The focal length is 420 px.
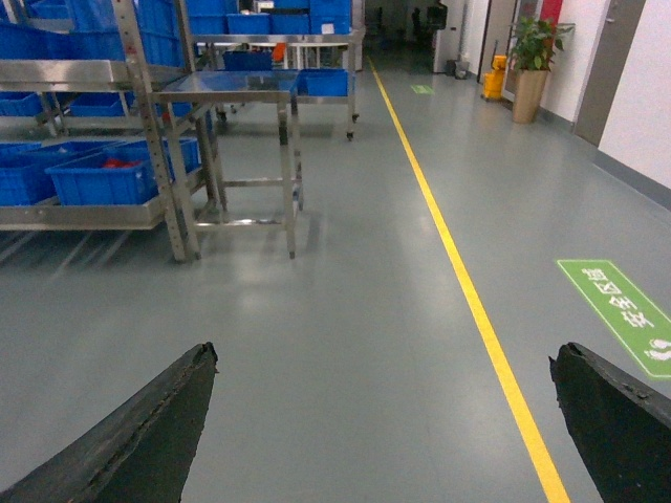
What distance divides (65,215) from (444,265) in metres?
1.682

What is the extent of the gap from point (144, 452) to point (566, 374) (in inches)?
3.47

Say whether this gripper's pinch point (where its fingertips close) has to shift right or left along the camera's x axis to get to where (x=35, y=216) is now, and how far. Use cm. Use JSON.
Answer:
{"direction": "left", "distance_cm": 129.4}

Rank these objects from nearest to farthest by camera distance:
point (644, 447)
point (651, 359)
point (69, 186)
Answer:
point (644, 447) → point (651, 359) → point (69, 186)

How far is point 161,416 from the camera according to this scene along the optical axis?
2.96 inches

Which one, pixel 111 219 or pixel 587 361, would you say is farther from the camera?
pixel 111 219

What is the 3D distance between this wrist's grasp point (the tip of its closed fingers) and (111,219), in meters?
1.945

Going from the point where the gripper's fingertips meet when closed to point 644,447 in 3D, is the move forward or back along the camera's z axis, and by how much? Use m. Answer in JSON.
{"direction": "back", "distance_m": 0.026}

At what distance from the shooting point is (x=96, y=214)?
69.09 inches

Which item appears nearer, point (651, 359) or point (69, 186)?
point (651, 359)

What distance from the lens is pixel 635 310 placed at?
1.735m

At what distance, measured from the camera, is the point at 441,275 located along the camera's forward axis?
6.425 ft

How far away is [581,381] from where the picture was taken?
9.0 cm

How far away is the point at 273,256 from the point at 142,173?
27.27 inches

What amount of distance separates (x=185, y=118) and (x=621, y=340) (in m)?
2.027

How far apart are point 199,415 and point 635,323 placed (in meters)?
1.991

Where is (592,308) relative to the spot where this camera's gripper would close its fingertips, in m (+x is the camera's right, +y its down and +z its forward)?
(1.032, 0.177, 1.647)

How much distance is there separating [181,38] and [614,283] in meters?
2.383

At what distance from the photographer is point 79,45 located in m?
1.883

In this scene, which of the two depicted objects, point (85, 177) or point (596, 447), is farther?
point (85, 177)

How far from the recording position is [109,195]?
1.746m

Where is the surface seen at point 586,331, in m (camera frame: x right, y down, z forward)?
(0.943, 0.275, 1.623)

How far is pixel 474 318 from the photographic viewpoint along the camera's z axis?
66.38 inches

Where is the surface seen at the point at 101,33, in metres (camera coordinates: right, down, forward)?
(-1.068, -1.010, 1.855)

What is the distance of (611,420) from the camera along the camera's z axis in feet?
0.268

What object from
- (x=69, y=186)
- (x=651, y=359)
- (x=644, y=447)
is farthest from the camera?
(x=69, y=186)

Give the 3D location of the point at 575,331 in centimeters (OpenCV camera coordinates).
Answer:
(89.8, 27.4, 162.3)
